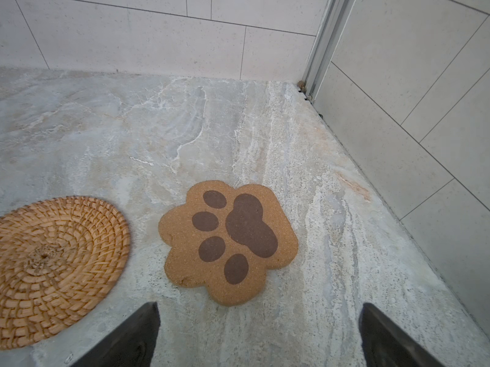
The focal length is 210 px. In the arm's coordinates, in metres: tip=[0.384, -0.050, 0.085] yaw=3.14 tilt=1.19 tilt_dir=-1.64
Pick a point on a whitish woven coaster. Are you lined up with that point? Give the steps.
Whitish woven coaster: at (48, 256)
Spot straight below the gripper: (234, 343)
Gap right in the picture ~ -0.144 m
Gap up in the picture ~ 0.050 m
Picture right, in the arm's axes = (cos(yaw), sin(yaw)) = (cos(3.14), sin(3.14)) = (-1.000, 0.002)
Picture up, in the arm's axes = (-sin(yaw), cos(yaw)) = (-0.002, -1.000)
Move = gap right * picture right + gap up * picture up = -0.144 * (-1.000, 0.002) + 0.050 * (-0.002, -1.000) = (0.144, -0.050) m
New position = tip + move = (0.384, -0.050) + (0.144, -0.050) = (0.528, -0.100) m
Distance to move = sqrt(0.144**2 + (-0.050)**2) = 0.152 m
Lined up (within 0.02 m)? 0.152 >= 0.02, so no
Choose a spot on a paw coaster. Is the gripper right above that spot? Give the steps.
Paw coaster: at (228, 233)
Spot straight below the gripper: (234, 343)
Gap right in the picture ~ -0.011 m
Gap up in the picture ~ 0.079 m
Picture right, in the arm's axes = (cos(yaw), sin(yaw)) = (cos(3.14), sin(3.14)) = (-1.000, 0.002)
Picture up, in the arm's axes = (-sin(yaw), cos(yaw)) = (-0.002, -1.000)
Move = gap right * picture right + gap up * picture up = -0.011 * (-1.000, 0.002) + 0.079 * (-0.002, -1.000) = (0.011, -0.079) m
New position = tip + move = (0.384, -0.050) + (0.011, -0.079) = (0.395, -0.129) m
Distance to move = sqrt(0.011**2 + (-0.079)**2) = 0.080 m
Lined up (within 0.02 m)? 0.080 >= 0.02, so no
